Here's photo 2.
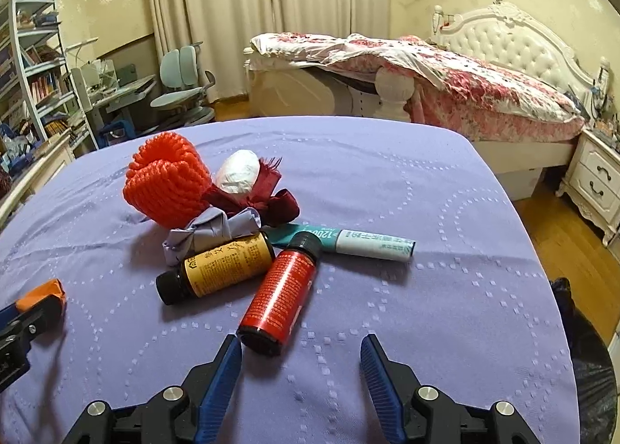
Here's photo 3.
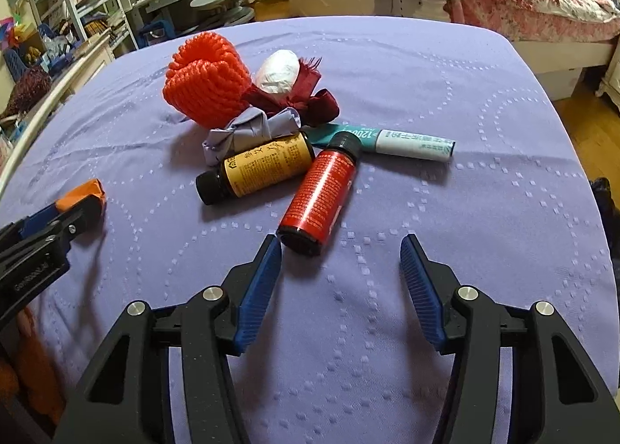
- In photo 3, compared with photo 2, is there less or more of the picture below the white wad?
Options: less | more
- more
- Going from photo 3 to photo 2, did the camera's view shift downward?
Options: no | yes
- no
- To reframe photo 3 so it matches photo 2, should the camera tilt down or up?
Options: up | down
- up
